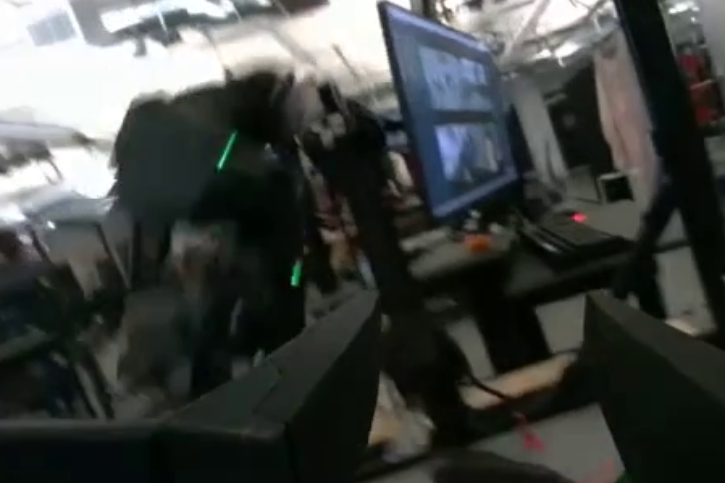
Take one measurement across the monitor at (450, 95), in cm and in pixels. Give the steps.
True size ≈ 42.3 cm
Opposite edges: (432, 19), (478, 209)
Size in pixels = sqrt((478 - 432)^2 + (209 - 19)^2) = 195 px
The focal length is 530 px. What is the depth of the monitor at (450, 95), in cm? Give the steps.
Depth = focal length * true size / size in pixels = 530 * 42.3 / 195 = 115.0 cm
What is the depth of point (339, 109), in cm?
53.9
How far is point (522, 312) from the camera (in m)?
1.024
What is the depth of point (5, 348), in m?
3.326
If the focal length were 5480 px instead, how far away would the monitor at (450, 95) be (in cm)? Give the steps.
Depth = focal length * true size / size in pixels = 5480 * 42.3 / 195 = 1188.7 cm
